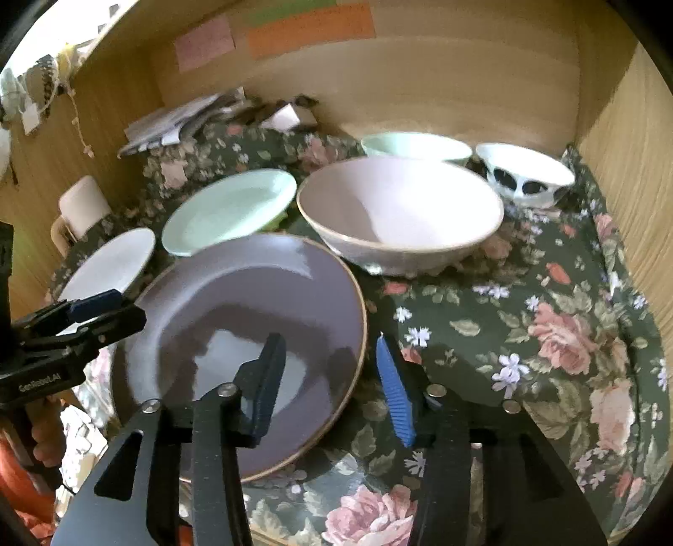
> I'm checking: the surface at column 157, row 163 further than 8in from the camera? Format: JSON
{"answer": true}
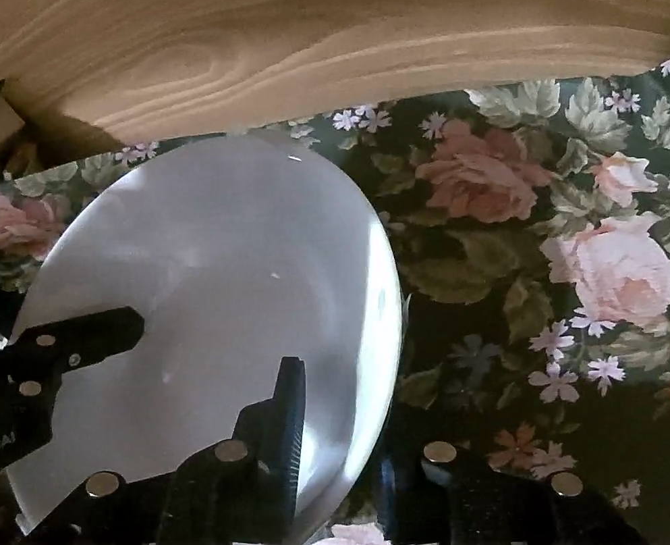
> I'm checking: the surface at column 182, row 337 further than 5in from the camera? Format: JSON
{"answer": true}
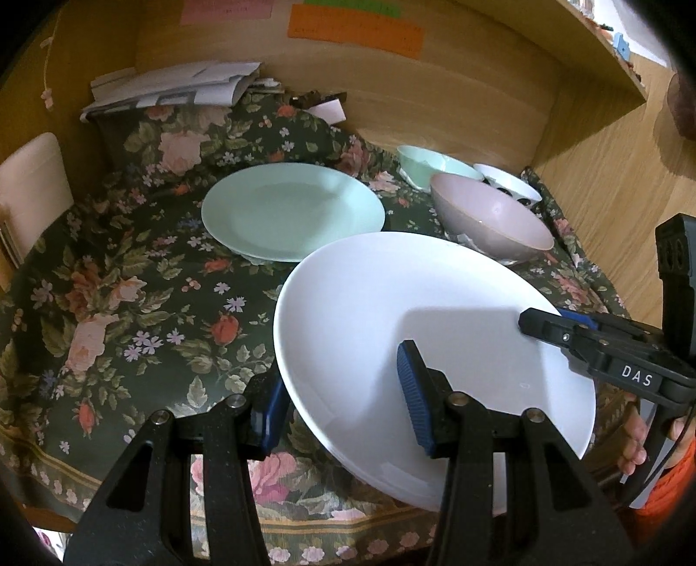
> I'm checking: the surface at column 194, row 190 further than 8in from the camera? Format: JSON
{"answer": true}
